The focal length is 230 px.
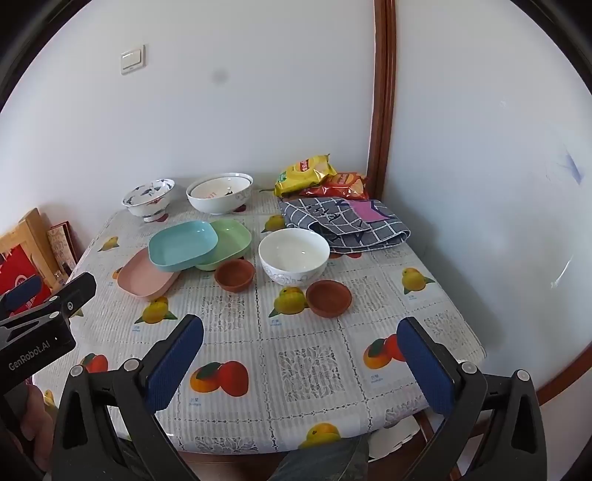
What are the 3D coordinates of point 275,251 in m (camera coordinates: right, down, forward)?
(-0.047, -0.002, 0.422)

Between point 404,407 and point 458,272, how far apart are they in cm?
39.8

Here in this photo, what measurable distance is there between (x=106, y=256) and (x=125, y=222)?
0.175 metres

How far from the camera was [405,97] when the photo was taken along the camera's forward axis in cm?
53.3

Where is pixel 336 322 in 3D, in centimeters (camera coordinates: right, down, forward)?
(5.5, 11.0, 34.2)

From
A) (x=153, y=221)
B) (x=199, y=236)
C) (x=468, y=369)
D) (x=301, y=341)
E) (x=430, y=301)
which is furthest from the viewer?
(x=153, y=221)

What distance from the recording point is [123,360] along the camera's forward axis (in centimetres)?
25.2

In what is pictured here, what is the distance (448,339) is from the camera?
30.3cm

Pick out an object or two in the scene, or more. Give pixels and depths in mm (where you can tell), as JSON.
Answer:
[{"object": "green plate", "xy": [233, 236], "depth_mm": 511}, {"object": "plain white bowl", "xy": [293, 255], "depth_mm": 431}, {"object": "fruit-print tablecloth", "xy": [296, 370], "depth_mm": 281}, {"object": "checked cloth", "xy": [343, 222], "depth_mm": 521}, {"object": "blue-patterned bowl", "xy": [148, 197]}, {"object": "blue plate", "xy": [183, 243], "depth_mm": 437}]

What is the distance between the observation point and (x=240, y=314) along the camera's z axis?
351 mm

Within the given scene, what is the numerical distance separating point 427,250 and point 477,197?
242 mm

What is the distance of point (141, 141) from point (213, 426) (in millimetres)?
791

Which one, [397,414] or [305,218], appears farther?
[305,218]

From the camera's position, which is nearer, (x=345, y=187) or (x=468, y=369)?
(x=468, y=369)

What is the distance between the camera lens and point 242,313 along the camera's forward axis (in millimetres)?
351

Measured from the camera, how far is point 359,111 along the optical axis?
2.152 ft

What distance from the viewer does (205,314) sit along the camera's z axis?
1.132 feet

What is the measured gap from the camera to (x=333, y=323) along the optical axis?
341 millimetres
